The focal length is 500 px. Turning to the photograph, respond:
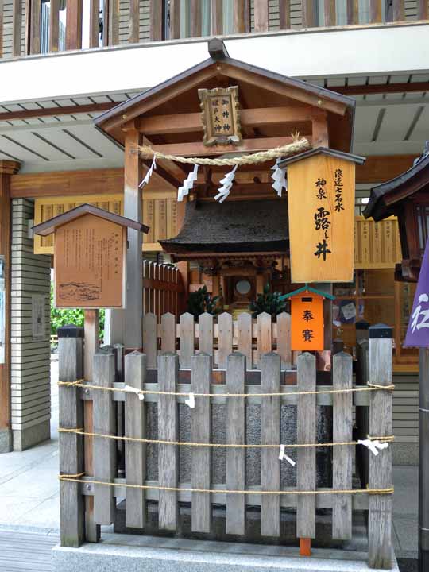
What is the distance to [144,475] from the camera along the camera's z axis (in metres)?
4.02

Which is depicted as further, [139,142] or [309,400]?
[139,142]

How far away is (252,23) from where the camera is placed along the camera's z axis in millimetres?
7953

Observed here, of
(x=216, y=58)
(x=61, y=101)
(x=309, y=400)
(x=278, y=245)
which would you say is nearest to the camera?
(x=309, y=400)

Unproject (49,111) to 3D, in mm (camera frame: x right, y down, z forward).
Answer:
(-2221, -2349, 6781)

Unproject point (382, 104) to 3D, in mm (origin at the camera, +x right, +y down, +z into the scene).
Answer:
(2120, -2291, 6352)

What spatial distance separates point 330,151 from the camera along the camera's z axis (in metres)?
4.16

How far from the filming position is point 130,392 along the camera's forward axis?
4031 millimetres

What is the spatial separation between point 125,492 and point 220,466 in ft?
2.79

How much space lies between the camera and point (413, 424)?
808 centimetres

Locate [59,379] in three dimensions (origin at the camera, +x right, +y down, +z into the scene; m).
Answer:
(-1.27, 0.77, 4.15)

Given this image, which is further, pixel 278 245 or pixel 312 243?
pixel 278 245

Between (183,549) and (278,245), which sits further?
(278,245)

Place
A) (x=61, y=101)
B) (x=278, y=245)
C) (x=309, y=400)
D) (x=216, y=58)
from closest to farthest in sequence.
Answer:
(x=309, y=400)
(x=216, y=58)
(x=278, y=245)
(x=61, y=101)

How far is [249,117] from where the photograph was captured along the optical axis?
476 cm

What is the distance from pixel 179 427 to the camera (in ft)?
14.8

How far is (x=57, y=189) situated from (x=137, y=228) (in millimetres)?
5027

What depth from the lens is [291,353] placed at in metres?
4.64

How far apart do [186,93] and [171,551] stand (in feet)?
13.3

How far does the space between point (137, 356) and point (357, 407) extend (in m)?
1.96

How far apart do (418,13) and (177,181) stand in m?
3.51

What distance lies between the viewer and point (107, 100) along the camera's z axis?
21.7 ft

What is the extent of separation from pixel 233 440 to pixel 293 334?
98 centimetres
